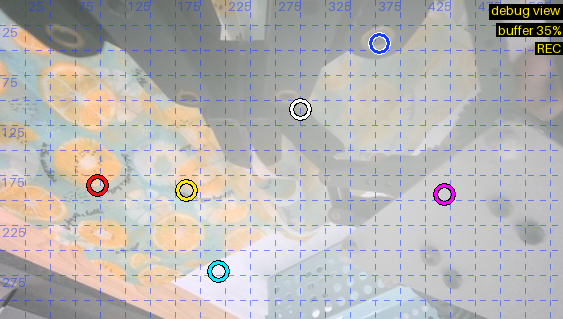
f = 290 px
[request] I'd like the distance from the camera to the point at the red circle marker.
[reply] 24.8 centimeters.
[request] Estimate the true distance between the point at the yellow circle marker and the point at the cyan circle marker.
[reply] 13.3 centimeters.
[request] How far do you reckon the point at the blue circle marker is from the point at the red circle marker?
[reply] 26.0 centimeters.
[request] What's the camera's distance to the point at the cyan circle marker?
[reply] 34.7 centimeters.
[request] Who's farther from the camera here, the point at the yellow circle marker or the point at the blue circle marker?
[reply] The point at the yellow circle marker.
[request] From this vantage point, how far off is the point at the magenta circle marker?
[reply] 6.1 centimeters.
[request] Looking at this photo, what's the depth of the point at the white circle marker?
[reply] 17.4 centimeters.
